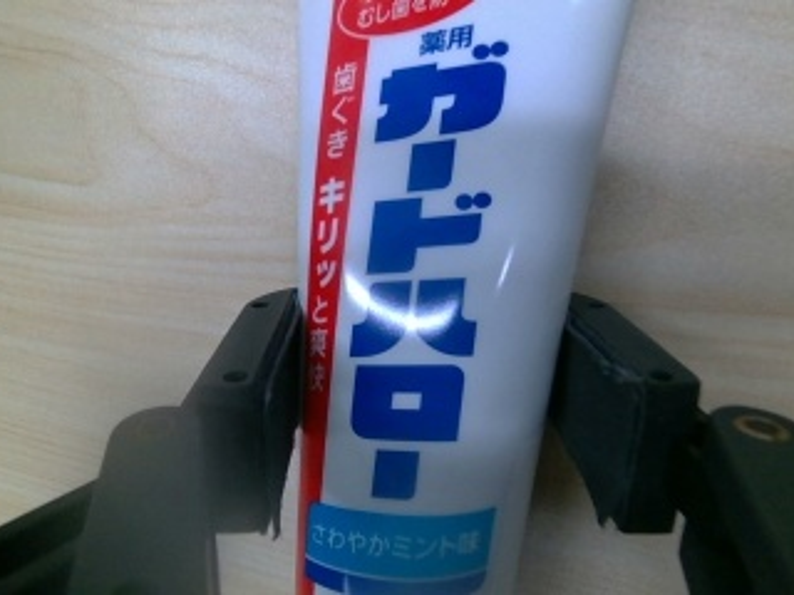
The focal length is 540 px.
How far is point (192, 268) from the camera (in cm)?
12.3
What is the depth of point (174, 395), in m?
0.132
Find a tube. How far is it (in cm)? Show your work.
Position in the image: (445, 224)
Opposite edges: (302, 296), (568, 297)
Span in the image = sqrt((568 - 302)**2 + (297 - 296)**2) = 266 px
True span ~ 3.8 cm
Depth = focal length * true span / span in the image = 540 * 3.8 / 266 = 7.7 cm
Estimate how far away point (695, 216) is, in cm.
9.6
